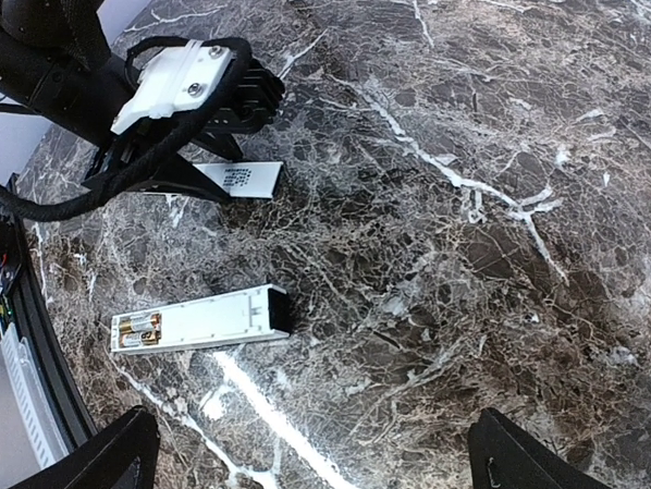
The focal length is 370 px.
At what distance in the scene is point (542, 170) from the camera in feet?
0.637

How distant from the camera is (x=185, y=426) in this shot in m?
0.227

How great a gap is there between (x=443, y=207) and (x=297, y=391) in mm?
138

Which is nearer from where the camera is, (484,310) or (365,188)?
(484,310)

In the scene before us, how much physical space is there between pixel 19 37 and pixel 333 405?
0.838 ft

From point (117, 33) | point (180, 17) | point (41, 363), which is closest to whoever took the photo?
point (41, 363)

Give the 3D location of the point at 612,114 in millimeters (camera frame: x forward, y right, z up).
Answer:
(184, 188, 84)

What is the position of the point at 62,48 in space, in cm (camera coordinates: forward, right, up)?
(14.3, -13.6, 10.3)

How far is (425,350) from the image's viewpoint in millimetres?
190

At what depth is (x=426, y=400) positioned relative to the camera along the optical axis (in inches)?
7.08

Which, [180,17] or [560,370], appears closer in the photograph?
[560,370]

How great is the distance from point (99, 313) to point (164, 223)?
0.109 m

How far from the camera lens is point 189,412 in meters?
0.230

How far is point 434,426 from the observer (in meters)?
0.174

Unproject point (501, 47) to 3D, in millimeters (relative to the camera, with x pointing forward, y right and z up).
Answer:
(231, 132, 146)

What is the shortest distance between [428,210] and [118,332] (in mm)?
238

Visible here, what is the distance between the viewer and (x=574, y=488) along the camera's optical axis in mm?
51

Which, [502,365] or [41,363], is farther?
[41,363]

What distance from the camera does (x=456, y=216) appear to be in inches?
8.15

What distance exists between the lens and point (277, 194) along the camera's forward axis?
0.261 meters

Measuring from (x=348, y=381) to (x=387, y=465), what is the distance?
5.2 cm

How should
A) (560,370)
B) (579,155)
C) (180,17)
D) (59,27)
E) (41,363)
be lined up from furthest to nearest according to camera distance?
(180,17) → (41,363) → (579,155) → (560,370) → (59,27)

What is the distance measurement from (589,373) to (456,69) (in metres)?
0.215
